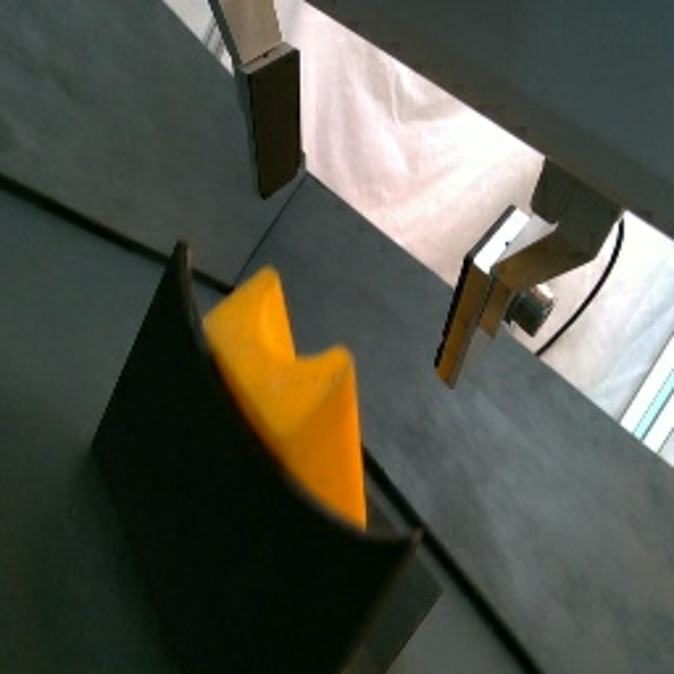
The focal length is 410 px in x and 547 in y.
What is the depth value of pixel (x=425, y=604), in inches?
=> About 7.2in.
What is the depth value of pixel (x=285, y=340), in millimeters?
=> Approximately 146mm.
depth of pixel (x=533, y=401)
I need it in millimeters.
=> 383mm.
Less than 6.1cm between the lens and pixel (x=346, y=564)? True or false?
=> false
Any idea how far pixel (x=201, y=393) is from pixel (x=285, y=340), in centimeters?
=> Straight line: 3.2cm.
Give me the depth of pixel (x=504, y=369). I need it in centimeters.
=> The camera is 40.3cm from pixel (x=504, y=369).
